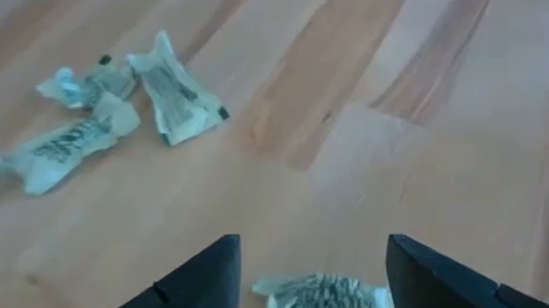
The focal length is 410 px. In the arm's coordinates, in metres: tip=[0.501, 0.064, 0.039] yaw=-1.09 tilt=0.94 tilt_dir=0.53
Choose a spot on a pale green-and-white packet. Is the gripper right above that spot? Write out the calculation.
Pale green-and-white packet: at (321, 299)
Spot straight below the gripper: (321, 301)
Offset right in the picture ≈ 0.000 m
Offset up in the picture ≈ 0.001 m
Picture right, in the arm's axes = (cos(yaw), sin(yaw)) = (cos(-1.09), sin(-1.09)) = (0.462, -0.887)
Picture up, in the arm's axes = (-sin(yaw), cos(yaw)) = (0.887, 0.462)
Move = offset right × picture right + offset up × picture up = 0.000 × (0.462, -0.887) + 0.001 × (0.887, 0.462) = (0.001, 0.000) m
Goal = tip + move = (0.501, 0.064) + (0.001, 0.000) = (0.502, 0.064) m
Distance to move = √(0.001² + 0.000²) = 0.001 m
Lined up (within 0.02 m)? 0.001 < 0.02, so yes
